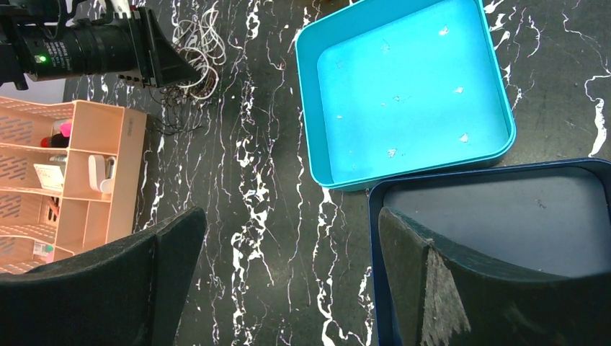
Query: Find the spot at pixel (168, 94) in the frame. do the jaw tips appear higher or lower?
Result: The jaw tips are lower in the frame.
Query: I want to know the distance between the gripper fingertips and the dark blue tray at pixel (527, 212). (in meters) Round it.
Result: About 0.24 m.
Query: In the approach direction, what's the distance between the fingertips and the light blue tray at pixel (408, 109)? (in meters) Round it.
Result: Around 0.19 m forward.
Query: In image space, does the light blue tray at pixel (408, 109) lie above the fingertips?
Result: Yes.
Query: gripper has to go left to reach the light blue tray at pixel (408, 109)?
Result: No
